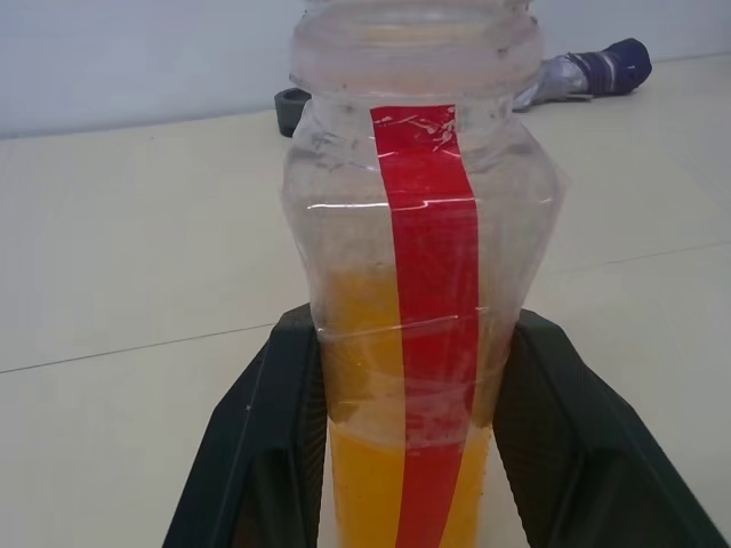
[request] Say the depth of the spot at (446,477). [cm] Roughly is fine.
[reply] 8cm.
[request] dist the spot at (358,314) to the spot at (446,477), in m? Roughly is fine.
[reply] 0.04m.
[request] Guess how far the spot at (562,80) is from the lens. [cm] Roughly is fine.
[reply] 48cm.
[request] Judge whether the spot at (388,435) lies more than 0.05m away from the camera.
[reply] Yes.
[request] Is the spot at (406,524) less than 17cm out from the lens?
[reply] Yes.
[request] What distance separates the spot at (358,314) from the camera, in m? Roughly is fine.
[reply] 0.07m.
